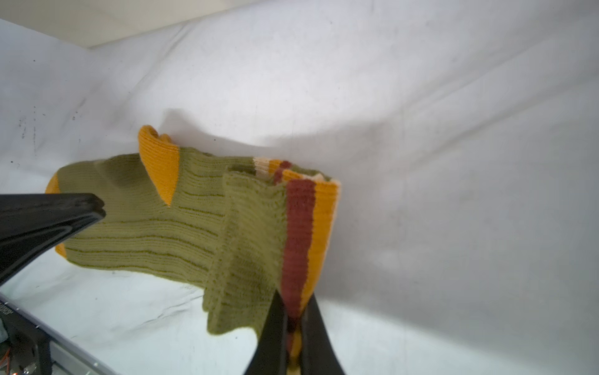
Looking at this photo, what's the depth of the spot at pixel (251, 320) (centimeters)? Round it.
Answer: 11 centimeters
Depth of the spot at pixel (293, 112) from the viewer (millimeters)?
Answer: 109 millimeters
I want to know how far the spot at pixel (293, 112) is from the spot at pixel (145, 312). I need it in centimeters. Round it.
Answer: 19 centimeters
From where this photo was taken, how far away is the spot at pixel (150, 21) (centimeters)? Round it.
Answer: 13 centimeters
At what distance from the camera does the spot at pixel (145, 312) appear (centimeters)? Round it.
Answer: 17 centimeters
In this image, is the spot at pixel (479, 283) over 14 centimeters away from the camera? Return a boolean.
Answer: false
